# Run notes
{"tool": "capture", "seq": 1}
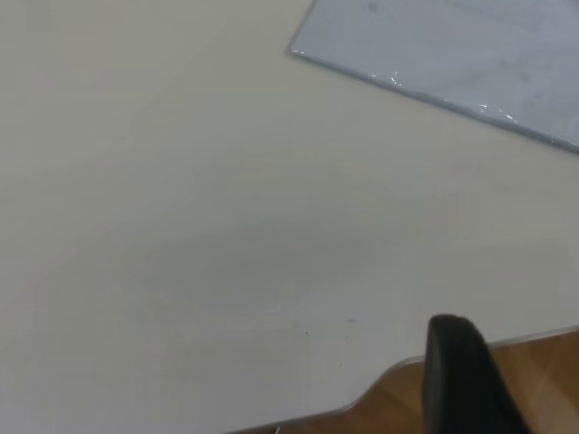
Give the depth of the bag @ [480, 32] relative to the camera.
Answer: 23.3 in
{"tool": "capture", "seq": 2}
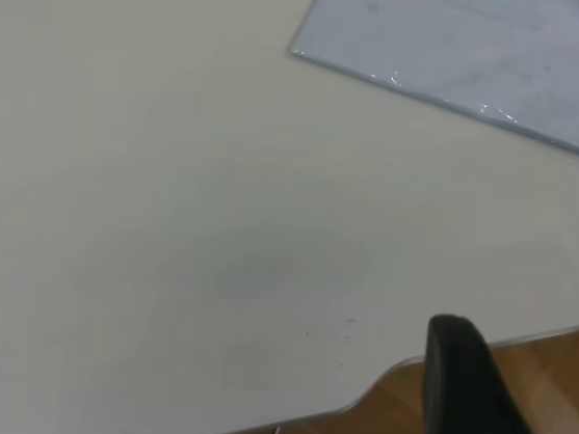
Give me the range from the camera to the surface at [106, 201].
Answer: 20.4 in
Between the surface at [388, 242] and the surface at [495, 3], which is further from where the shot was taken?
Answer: the surface at [495, 3]
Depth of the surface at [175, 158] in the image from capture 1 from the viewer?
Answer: 21.0 in
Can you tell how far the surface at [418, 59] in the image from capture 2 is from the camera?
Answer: 22.8 in
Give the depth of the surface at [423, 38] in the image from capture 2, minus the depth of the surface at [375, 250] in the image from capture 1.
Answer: 3.4 in
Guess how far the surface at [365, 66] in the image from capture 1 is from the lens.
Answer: 22.6 in
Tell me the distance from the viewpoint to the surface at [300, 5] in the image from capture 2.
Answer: 23.8 in
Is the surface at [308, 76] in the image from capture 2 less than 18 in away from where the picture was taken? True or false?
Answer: false
